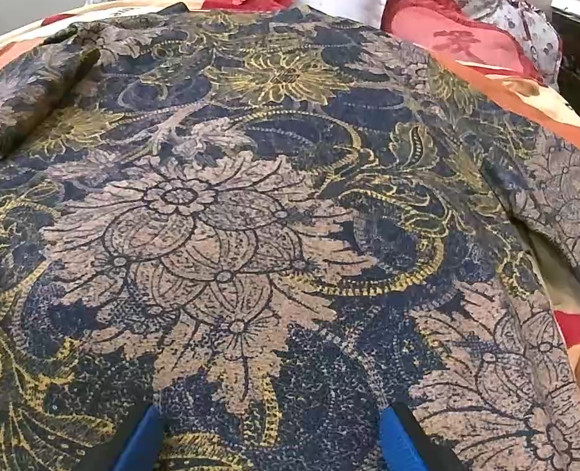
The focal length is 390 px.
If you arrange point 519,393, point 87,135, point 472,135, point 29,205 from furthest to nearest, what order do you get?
point 472,135
point 87,135
point 29,205
point 519,393

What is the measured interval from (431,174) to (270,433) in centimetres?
18.1

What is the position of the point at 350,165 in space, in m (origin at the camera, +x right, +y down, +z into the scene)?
(0.035, -0.041, 0.218)

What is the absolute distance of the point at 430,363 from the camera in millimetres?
126

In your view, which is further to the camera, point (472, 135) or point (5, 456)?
point (472, 135)

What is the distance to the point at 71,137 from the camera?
0.24 metres

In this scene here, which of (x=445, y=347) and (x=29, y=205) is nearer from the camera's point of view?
(x=445, y=347)

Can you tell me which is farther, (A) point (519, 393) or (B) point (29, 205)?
(B) point (29, 205)

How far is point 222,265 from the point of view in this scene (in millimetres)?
152

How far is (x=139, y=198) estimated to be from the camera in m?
0.18

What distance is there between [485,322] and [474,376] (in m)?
0.03

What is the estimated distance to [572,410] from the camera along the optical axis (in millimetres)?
120

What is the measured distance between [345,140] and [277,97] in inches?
2.47

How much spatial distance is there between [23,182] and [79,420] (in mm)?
167

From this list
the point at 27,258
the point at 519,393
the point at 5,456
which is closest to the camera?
the point at 5,456

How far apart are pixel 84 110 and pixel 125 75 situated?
2.01 inches

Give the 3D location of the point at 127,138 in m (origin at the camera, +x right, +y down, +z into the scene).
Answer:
(-0.103, -0.066, 0.230)

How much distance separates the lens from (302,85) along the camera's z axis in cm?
27.2

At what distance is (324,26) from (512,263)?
0.28 m

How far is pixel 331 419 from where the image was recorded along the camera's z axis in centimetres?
10.6

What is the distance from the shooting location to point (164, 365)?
11.5 cm

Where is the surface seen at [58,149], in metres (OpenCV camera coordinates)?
(-0.154, -0.066, 0.224)

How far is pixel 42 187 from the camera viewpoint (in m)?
0.19
